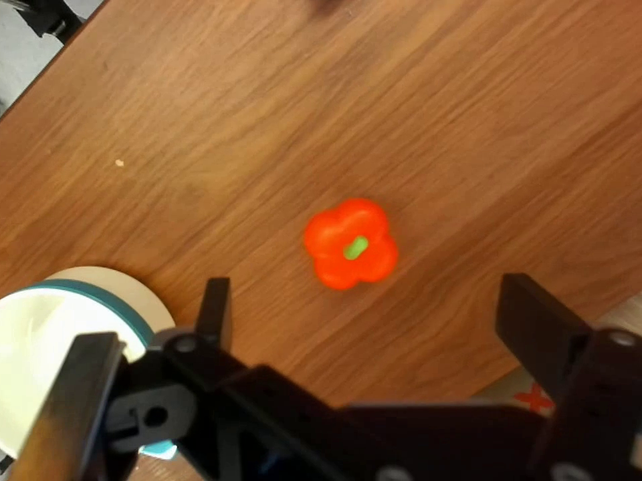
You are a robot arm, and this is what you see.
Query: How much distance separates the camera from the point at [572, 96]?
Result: Its depth is about 30.6 centimeters.
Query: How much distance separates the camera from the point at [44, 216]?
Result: Its depth is about 32.4 centimeters.
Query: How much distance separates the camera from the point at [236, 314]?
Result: Its depth is about 34.3 centimeters.
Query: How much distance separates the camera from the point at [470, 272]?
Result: Its depth is about 33.7 centimeters.
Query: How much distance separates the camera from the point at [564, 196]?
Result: Its depth is about 32.3 centimeters.
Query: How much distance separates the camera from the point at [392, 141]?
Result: Its depth is about 31.2 centimeters.
